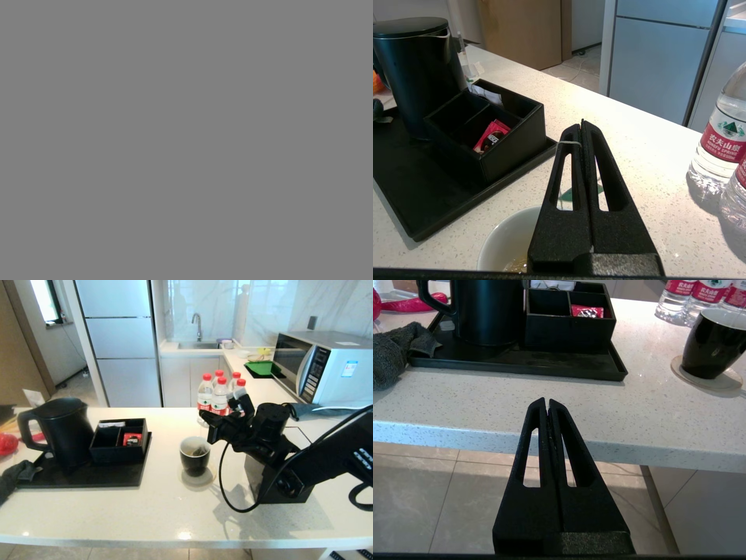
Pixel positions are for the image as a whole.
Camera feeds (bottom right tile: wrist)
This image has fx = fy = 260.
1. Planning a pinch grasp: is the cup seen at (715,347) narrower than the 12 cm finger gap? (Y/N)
Y
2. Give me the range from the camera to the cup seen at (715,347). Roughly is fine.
About 0.41 m
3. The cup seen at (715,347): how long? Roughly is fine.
About 0.13 m
